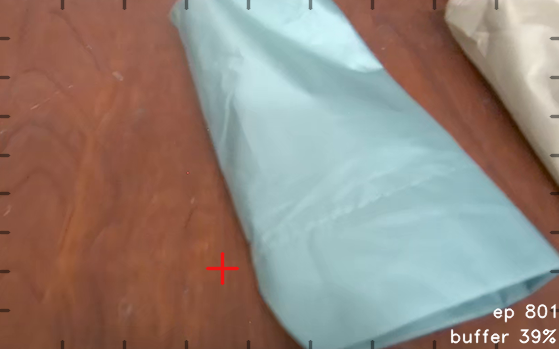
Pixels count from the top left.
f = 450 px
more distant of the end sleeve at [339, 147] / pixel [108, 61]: Pixel [108, 61].
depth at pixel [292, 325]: 0.148 m.
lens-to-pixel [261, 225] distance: 0.162 m.
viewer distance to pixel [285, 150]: 0.169 m.
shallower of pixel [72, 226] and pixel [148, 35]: Pixel [72, 226].
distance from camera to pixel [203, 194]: 0.191 m.
